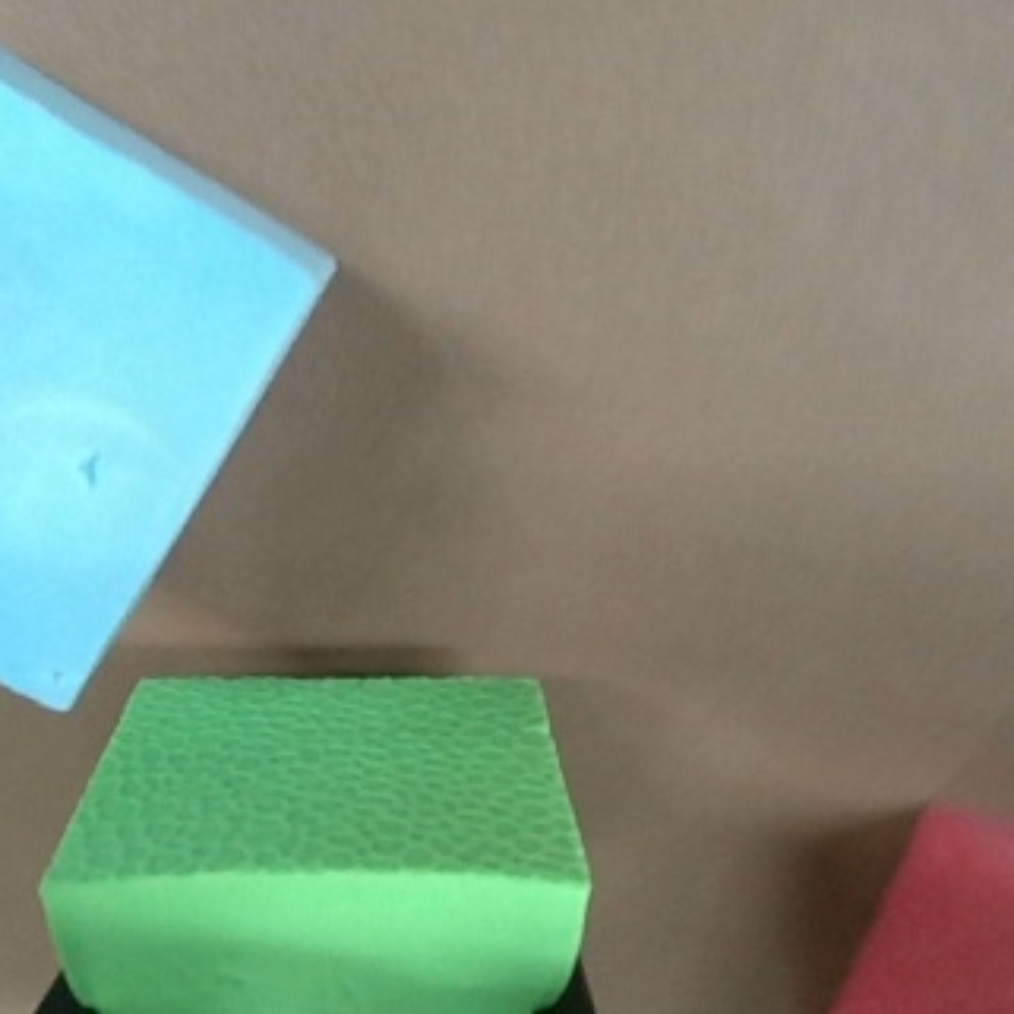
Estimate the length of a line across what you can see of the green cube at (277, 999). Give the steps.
Actual span ≈ 5.3 cm
Opposite edges: (83, 999), (551, 999)
Span in pixels = 551 − 83 = 468 px
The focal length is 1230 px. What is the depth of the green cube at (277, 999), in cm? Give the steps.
Depth = focal length × actual span ÷ span in pixels = 1230 × 5.3 ÷ 468 = 13.9 cm
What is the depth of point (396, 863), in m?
0.132
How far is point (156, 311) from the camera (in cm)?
13.3
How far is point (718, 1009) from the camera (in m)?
0.226
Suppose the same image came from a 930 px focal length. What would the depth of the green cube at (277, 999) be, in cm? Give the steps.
Depth = focal length × actual span ÷ span in pixels = 930 × 5.3 ÷ 468 = 10.5 cm
